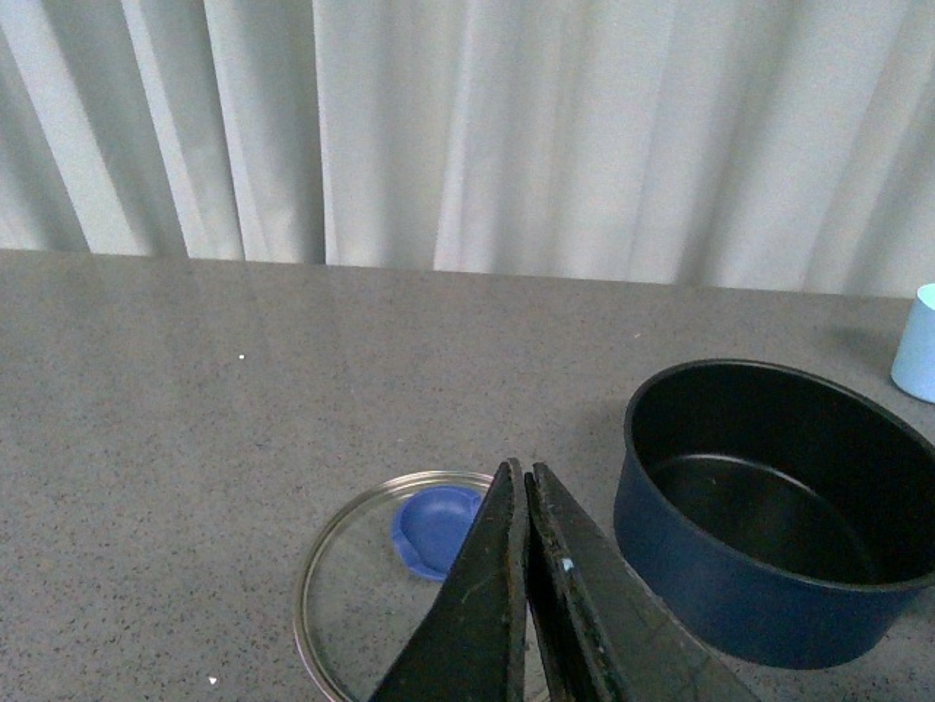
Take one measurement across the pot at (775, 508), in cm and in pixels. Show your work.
Physical span ~ 17.5 cm
Edges: (760, 662), (795, 371)
Span in the image = sqrt((795 - 760)**2 + (662 - 371)**2) = 293 px
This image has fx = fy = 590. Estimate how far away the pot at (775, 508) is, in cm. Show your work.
Depth = focal length * physical span / span in the image = 590 * 17.5 / 293 = 35.2 cm
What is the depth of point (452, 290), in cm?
65.5
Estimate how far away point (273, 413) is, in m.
0.46
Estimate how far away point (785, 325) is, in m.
0.60
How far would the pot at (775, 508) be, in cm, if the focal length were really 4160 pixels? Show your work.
Depth = focal length * physical span / span in the image = 4160 * 17.5 / 293 = 248.5 cm
